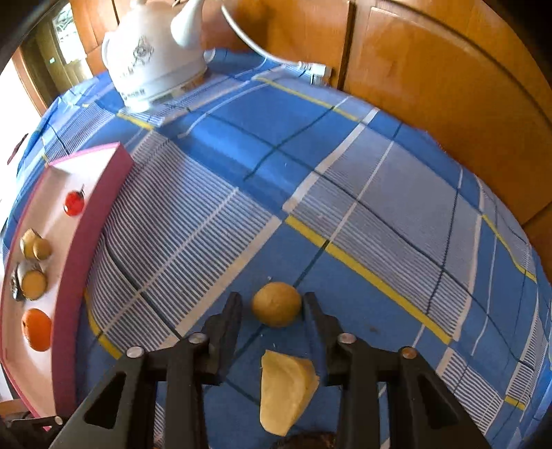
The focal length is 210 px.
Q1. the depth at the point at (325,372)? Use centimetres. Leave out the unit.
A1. 6.5

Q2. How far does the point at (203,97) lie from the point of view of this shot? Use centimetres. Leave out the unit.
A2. 21.7

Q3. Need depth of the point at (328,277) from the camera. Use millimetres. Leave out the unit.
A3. 132

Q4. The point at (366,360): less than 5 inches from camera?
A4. yep

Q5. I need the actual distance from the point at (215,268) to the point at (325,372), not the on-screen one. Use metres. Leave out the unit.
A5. 0.095

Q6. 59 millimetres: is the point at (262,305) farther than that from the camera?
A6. yep

